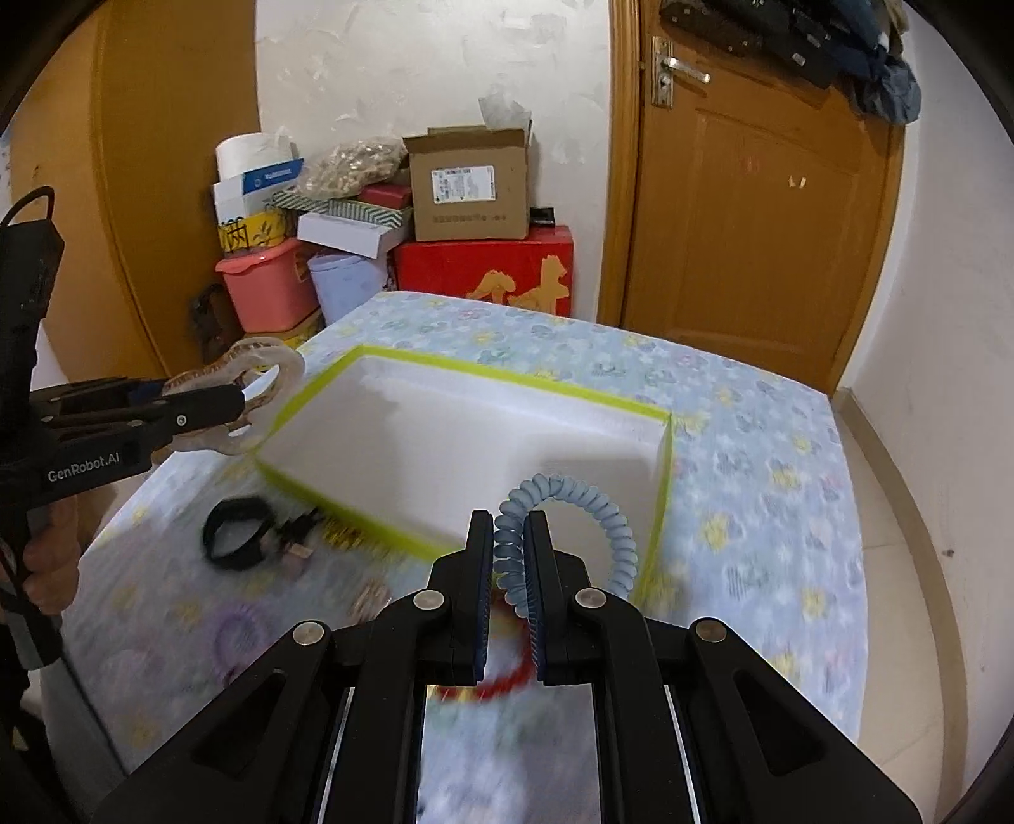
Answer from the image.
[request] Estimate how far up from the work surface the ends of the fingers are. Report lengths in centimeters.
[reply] 9.0 cm
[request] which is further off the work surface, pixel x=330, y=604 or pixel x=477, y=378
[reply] Pixel x=477, y=378
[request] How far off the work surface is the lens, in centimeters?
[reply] 20.4 cm
